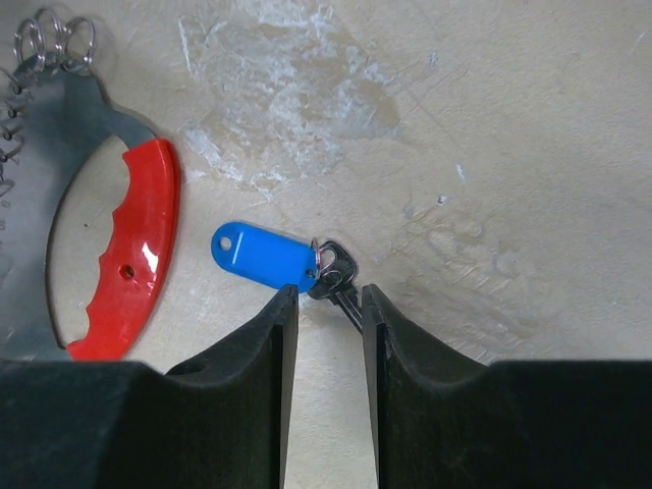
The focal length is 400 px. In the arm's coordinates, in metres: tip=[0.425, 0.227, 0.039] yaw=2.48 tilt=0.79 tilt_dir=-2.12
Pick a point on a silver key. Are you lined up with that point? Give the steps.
Silver key: at (336, 285)
Spot straight below the gripper: (335, 281)
Offset right in the picture ≈ 0.001 m
Offset up in the picture ≈ -0.002 m
Picture right, in the arm's axes = (cos(yaw), sin(yaw)) = (cos(2.48), sin(2.48)) = (-0.789, 0.614)
Picture up, in the arm's axes = (-sin(yaw), cos(yaw)) = (-0.614, -0.789)
Move = offset right × picture right + offset up × picture up = 0.001 × (-0.789, 0.614) + (-0.002) × (-0.614, -0.789) = (0.000, 0.002) m
Goal = tip + move = (0.425, 0.227) + (0.000, 0.002) = (0.425, 0.229) m
Length of the move = √(0.000² + 0.002²) = 0.002 m
Lined up (within 0.02 m)? 0.002 < 0.02, so yes
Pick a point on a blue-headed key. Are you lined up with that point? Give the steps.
Blue-headed key: at (275, 260)
Spot straight below the gripper: (335, 281)
Offset right in the picture ≈ -0.025 m
Offset up in the picture ≈ 0.009 m
Picture right, in the arm's axes = (cos(yaw), sin(yaw)) = (cos(2.48), sin(2.48)) = (-0.789, 0.614)
Picture up, in the arm's axes = (-sin(yaw), cos(yaw)) = (-0.614, -0.789)
Move = offset right × picture right + offset up × picture up = -0.025 × (-0.789, 0.614) + 0.009 × (-0.614, -0.789) = (0.014, -0.022) m
Goal = tip + move = (0.425, 0.227) + (0.014, -0.022) = (0.439, 0.205) m
Length of the move = √(0.014² + (-0.022)²) = 0.026 m
Lined up (within 0.02 m)? 0.026 ≥ 0.02, so no
